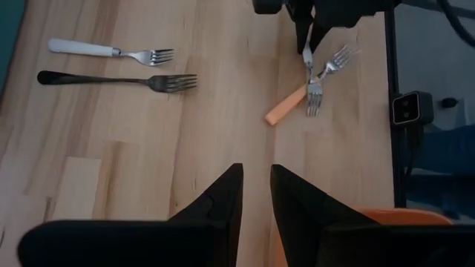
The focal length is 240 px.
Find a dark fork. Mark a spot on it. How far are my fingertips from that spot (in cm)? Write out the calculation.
Where the fingertips would meet: at (261, 177), depth ≈ 11.0 cm
Dark fork: at (164, 84), depth ≈ 34.5 cm
Ahead = object depth - fingertip depth = 34.5 - 11.0 = 23.5 cm
Right of the fingertips ≈ -11.7 cm
Down from the fingertips ≈ -9.3 cm
Straight-line distance = sqrt(ahead^2 + right^2 + down^2) = sqrt(23.5^2 + (-11.7)^2 + (-9.3)^2) = 27.9 cm
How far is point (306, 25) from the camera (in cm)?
34.8
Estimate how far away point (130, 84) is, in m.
0.339
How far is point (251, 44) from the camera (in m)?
0.383
